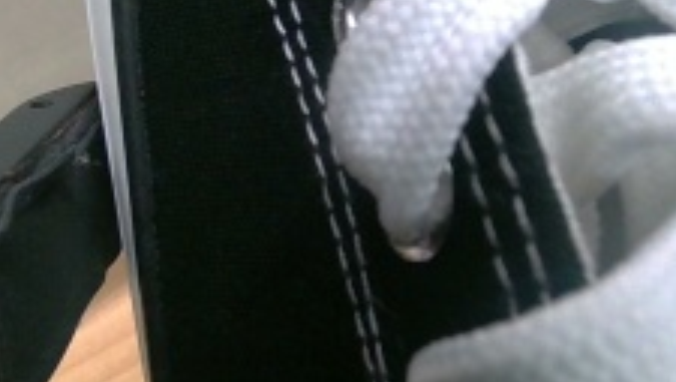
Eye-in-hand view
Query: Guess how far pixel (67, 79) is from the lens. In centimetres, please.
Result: I'd estimate 30.3 centimetres.
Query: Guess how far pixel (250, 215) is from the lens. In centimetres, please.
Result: I'd estimate 7.4 centimetres.
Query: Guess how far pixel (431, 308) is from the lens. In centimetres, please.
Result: I'd estimate 6.2 centimetres.
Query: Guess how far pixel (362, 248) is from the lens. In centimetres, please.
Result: I'd estimate 6.6 centimetres.
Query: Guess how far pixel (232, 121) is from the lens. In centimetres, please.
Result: I'd estimate 7.3 centimetres.
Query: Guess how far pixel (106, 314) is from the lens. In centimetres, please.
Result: I'd estimate 29.3 centimetres.
